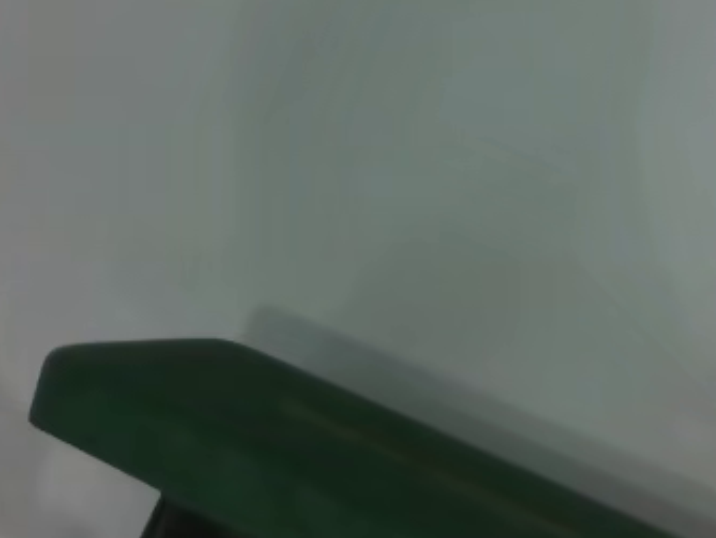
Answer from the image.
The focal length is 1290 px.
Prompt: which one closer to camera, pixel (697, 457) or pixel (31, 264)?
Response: Pixel (697, 457)

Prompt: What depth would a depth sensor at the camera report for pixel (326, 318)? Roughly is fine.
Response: Roughly 35 centimeters

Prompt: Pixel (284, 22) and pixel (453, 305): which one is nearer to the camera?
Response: Pixel (453, 305)

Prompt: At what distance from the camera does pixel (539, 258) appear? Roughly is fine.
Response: Roughly 33 centimeters

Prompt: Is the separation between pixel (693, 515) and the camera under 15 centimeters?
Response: Nope

